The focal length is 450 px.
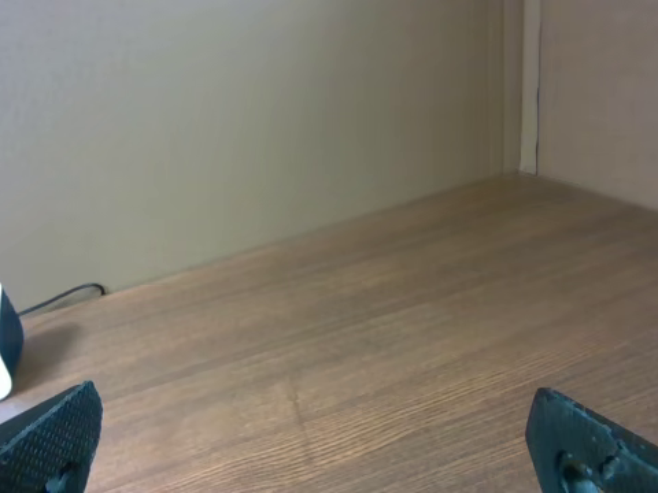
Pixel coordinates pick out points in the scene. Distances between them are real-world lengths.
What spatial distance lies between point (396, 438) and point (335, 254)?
0.301m

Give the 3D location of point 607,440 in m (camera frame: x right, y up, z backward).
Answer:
(0.044, -0.031, -0.072)

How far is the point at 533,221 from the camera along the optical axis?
56.8 cm

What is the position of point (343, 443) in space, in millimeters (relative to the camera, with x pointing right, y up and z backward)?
(10, -139, -313)

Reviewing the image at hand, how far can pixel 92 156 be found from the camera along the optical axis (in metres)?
0.527

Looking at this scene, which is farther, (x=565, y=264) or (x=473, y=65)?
(x=473, y=65)

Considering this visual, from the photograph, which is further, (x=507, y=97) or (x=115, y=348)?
(x=507, y=97)

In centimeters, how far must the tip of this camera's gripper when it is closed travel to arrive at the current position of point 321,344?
32.8

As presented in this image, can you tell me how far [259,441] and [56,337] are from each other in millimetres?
329

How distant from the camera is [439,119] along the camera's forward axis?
659 millimetres

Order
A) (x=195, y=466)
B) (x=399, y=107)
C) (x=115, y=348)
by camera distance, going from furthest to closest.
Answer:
(x=399, y=107)
(x=115, y=348)
(x=195, y=466)

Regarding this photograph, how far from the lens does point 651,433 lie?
0.284m

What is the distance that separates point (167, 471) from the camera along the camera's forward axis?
1.036 feet

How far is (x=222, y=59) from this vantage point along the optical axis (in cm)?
53.4

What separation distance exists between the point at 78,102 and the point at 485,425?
1.732 ft

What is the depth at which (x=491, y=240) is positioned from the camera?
1.779ft

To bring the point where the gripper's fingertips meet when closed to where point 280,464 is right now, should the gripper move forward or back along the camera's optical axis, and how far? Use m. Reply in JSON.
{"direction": "forward", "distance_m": 0.211}

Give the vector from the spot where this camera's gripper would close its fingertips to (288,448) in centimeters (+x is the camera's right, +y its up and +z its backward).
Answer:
(-2.6, -11.0, -22.2)

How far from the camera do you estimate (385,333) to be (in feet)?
1.366

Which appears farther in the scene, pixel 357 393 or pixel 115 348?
pixel 115 348

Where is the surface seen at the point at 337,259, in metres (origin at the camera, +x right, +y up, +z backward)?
(0.011, -0.016, -0.565)

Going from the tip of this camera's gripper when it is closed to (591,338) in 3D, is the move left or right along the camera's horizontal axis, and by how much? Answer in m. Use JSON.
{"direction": "right", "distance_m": 0.217}

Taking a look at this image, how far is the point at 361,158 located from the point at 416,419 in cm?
40.7

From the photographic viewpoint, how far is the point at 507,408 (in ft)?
1.043

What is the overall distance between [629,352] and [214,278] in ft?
1.461

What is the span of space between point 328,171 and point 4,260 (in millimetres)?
434

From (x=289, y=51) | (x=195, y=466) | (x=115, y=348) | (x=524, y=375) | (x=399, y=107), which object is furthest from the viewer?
(x=399, y=107)
